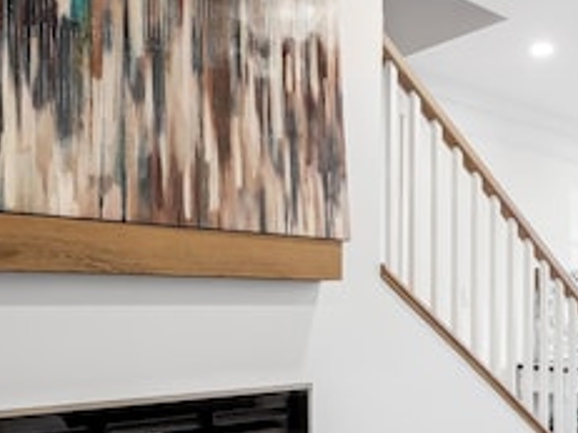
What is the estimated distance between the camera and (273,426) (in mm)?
2266

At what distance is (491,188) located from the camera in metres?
3.15

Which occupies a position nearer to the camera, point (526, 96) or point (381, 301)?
point (381, 301)

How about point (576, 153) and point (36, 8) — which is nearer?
point (36, 8)

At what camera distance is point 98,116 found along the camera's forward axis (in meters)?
1.96

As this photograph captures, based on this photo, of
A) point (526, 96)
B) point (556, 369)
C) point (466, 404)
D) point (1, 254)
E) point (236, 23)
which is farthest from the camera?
point (526, 96)

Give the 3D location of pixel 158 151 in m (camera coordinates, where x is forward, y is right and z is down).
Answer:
(2.05, -0.34, -0.17)

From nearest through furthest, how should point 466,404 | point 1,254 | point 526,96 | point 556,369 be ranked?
point 1,254 < point 466,404 < point 556,369 < point 526,96

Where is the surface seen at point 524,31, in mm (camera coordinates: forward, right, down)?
(3657, 1218, -930)

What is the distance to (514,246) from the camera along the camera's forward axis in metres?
3.33

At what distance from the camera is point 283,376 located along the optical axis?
2292mm

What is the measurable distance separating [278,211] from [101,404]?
778 millimetres

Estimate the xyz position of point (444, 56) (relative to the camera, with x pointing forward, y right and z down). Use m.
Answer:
(4.10, 0.90, -0.89)

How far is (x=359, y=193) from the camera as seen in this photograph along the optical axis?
2589 mm

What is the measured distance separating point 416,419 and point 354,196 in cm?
88

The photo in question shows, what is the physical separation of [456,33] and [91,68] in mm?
2297

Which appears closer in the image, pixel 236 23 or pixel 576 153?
pixel 236 23

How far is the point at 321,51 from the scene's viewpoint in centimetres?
248

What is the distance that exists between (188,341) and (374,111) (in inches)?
43.8

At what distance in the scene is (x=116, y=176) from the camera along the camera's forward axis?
6.47 ft

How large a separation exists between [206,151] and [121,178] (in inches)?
10.9

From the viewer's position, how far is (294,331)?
7.68 ft

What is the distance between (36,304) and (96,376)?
0.82 ft
